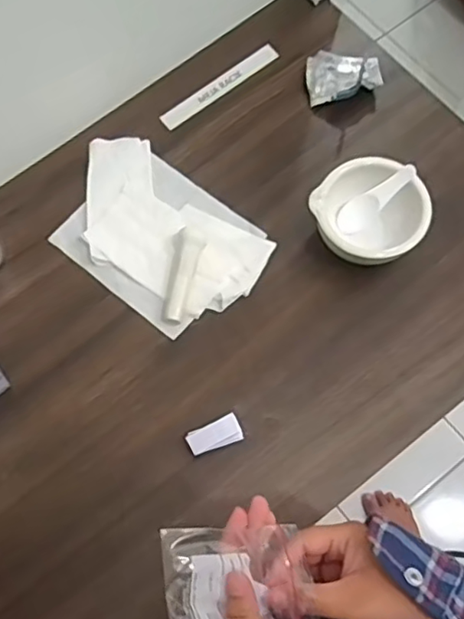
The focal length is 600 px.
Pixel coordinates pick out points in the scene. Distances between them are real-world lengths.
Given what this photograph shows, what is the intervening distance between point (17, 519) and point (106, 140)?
385 mm

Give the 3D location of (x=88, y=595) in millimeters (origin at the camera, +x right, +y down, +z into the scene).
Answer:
(-123, 245, 476)

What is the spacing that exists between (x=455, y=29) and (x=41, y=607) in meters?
1.76

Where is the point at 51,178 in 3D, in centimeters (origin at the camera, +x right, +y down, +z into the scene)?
(-18.4, -13.1, 61.5)

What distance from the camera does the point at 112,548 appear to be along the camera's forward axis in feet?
1.61

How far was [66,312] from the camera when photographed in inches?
22.44

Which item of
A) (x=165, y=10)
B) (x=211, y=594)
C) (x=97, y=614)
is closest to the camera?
(x=211, y=594)

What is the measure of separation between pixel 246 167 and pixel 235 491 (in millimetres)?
327

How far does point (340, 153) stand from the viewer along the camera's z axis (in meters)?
0.65

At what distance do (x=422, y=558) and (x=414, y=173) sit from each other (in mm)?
353

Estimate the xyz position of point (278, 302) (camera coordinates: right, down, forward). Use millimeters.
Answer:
(42, -4, 577)

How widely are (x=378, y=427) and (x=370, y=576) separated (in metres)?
0.21

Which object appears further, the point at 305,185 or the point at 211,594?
the point at 305,185

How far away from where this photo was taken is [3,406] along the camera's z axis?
52.7 cm

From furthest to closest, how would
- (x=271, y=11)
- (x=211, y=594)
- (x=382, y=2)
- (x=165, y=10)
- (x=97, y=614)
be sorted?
(x=382, y=2)
(x=271, y=11)
(x=165, y=10)
(x=97, y=614)
(x=211, y=594)

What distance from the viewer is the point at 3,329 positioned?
0.56 m

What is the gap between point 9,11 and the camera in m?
0.55

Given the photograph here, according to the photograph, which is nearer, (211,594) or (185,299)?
(211,594)

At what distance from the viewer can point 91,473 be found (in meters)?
0.51

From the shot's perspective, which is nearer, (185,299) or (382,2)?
(185,299)

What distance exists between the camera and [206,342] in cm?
55.9

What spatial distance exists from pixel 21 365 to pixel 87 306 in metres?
0.09

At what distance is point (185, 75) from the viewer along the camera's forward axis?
66.5 centimetres
